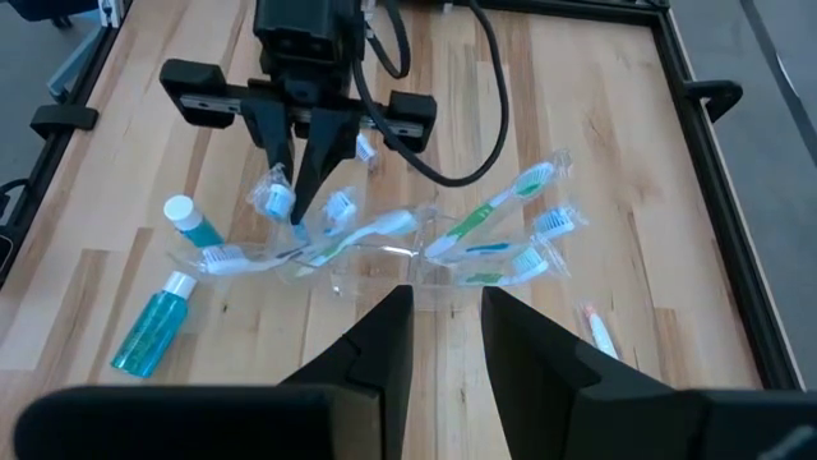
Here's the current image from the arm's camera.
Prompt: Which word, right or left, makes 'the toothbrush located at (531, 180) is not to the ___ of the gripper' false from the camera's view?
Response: right

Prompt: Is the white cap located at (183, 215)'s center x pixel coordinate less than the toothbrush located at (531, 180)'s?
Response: yes

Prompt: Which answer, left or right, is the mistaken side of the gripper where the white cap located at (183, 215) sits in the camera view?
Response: right

